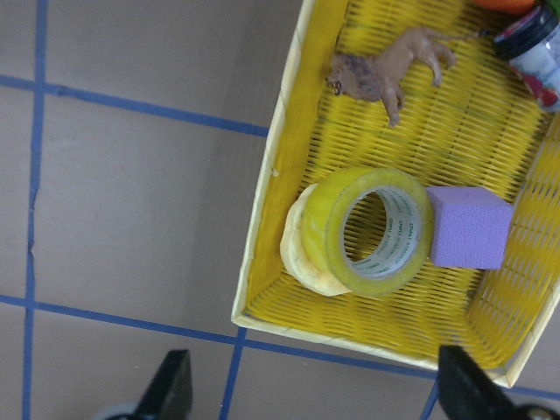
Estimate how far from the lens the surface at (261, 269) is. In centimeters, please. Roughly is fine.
Estimated at 38 centimeters.
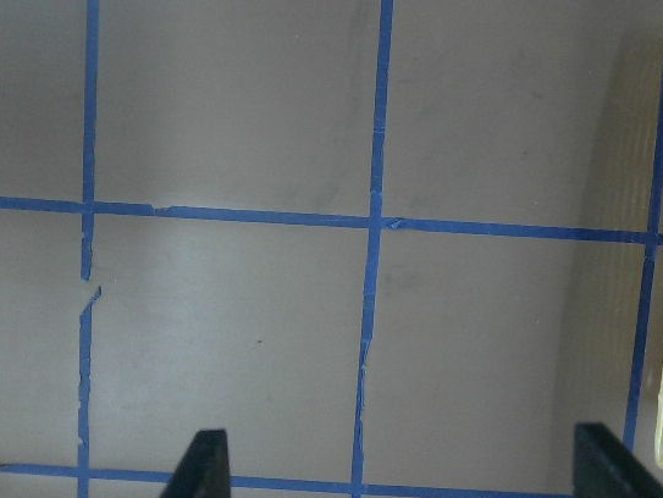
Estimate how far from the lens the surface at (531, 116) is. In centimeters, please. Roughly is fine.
Estimated at 47 centimeters.
